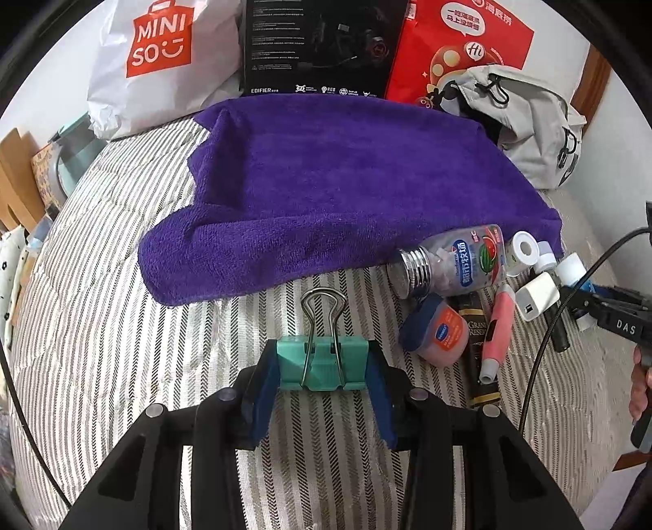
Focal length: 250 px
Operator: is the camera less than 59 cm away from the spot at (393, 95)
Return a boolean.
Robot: true
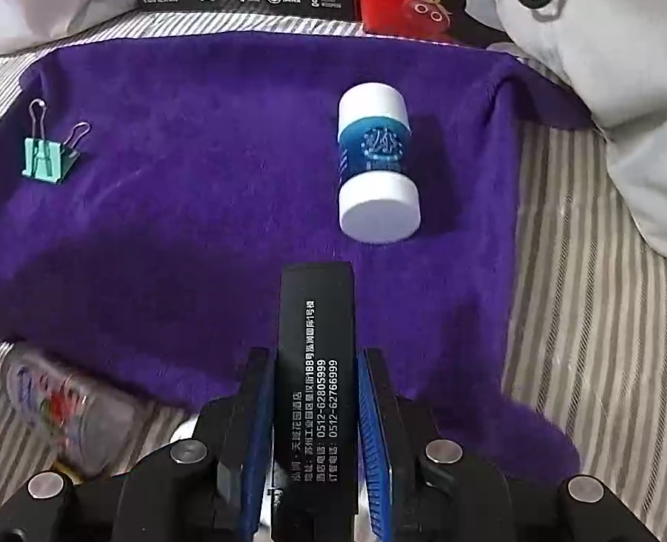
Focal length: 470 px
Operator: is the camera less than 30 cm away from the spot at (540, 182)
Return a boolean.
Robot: true
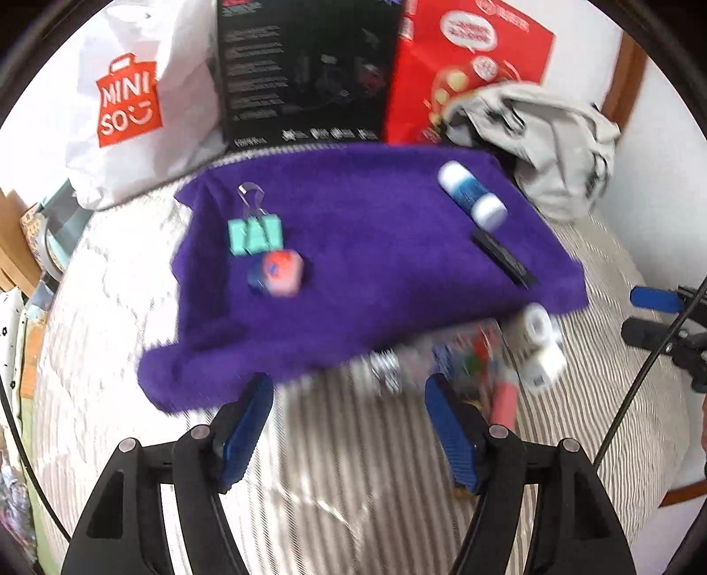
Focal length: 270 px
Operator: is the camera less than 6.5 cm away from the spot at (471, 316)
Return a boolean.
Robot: false
